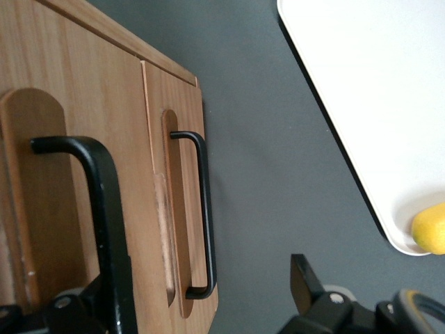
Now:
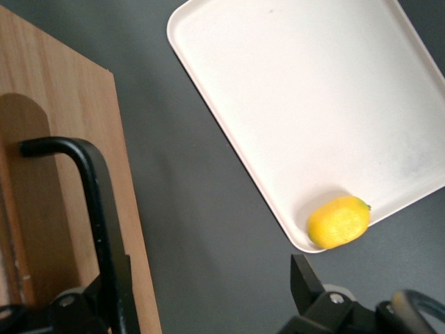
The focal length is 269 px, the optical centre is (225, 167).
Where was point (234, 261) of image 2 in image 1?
[320, 253]
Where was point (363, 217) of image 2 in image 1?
out of view
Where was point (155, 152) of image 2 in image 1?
[247, 132]
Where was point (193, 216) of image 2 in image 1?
[281, 202]
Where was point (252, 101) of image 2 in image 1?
[363, 83]
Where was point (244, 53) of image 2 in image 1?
[361, 28]
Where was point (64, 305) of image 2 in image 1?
on the gripper
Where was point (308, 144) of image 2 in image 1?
[423, 136]
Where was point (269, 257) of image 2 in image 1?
[359, 253]
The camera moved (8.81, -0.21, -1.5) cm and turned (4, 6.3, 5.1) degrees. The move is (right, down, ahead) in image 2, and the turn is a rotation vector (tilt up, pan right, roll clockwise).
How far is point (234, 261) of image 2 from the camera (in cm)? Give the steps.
Same point in image 1: (320, 253)
Lens distortion: small
With the camera's turn undone = (320, 253) rotated by (-4, -6.3, -5.1) degrees = (298, 263)
Parallax in x = 298 - 234 = 64 px
Pixels from centre = 298 - 225 = 73 px
Depth = (focal length * move right - pixels from centre * move ahead) / parallax = (269 * 8.81 - 73 * (-1.5)) / 64 = (2369.89 - (-109.5)) / 64 = 2479.39 / 64 = 38.7 cm
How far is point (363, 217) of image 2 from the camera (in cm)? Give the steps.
Same point in image 1: out of view, so can't triangulate
Depth by eye ~ 32.5 cm
